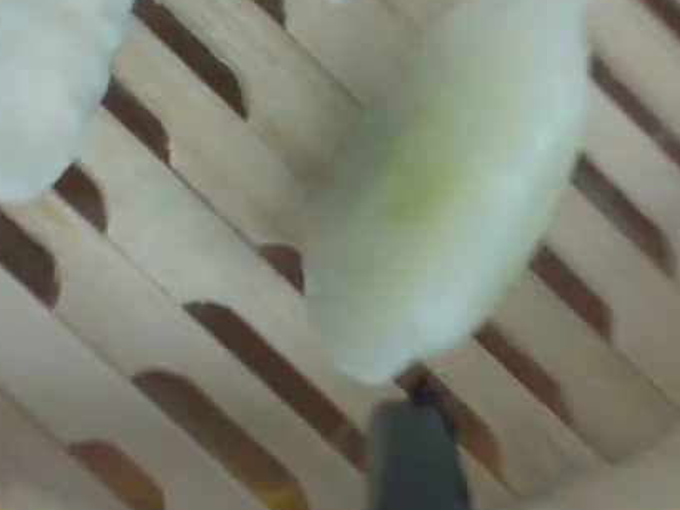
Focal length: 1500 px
<question>Distance of the spot at pixel (x=112, y=431) from the lens (mm)?</question>
<answer>234</answer>
<question>Looking at this photo, what's the depth of the spot at pixel (x=627, y=100) (mm)?</question>
<answer>247</answer>
<question>how far away is the spot at pixel (x=576, y=97) from the camera in this shot
Report lengths in mm.</question>
<answer>229</answer>
<question>the depth at the spot at pixel (x=650, y=334) (mm)?</question>
<answer>248</answer>
